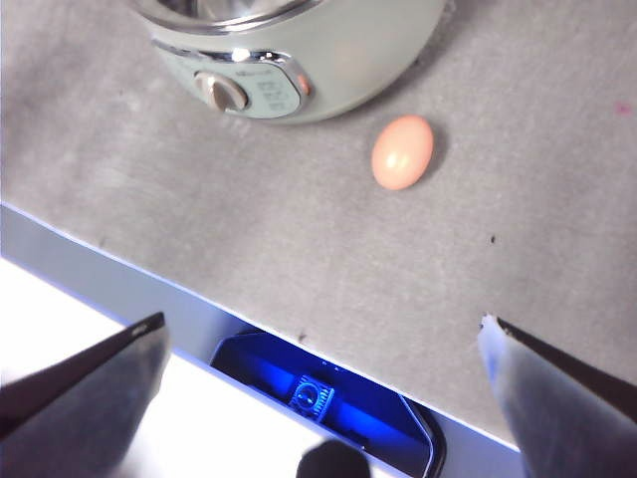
What is the true 3D distance from the pot at pixel (318,51) to the egg at pixel (401,153) (m)? Tell me briefly. Around 0.092m.
How wide must the gripper open to fit around the egg (m)? Tell me briefly. Somewhere near 0.044m.
